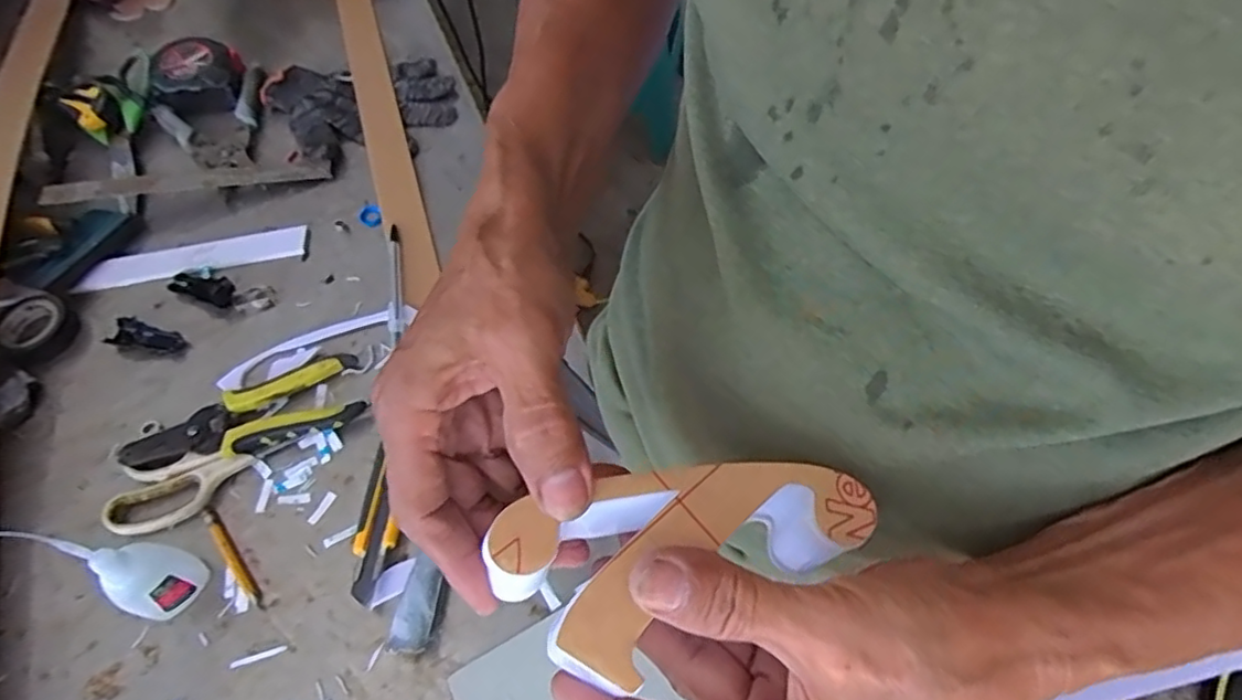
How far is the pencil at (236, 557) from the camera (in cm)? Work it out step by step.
Opposite edges: (204, 509), (260, 607)
Physical size across the view ≈ 7.8 cm
Size in pixels = √((260 - 204)² + (607 - 509)²) = 113 px
Focal length ≈ 680 px
Depth = focal length × physical size / size in pixels = 680 × 7.8 / 113 = 46.9 cm
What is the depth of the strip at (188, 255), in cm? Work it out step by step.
Opposite edges: (83, 278), (307, 240)
Physical size across the view ≈ 20.5 cm
Size in pixels = √((307 - 83)² + (278 - 240)²) = 227 px
Depth = focal length × physical size / size in pixels = 680 × 20.5 / 227 = 61.4 cm
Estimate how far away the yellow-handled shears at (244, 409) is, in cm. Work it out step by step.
Opposite edges: (128, 469), (350, 354)
Physical size across the view ≈ 19.1 cm
Size in pixels = √((350 - 128)² + (469 - 354)²) = 250 px
Depth = focal length × physical size / size in pixels = 680 × 19.1 / 250 = 52.0 cm
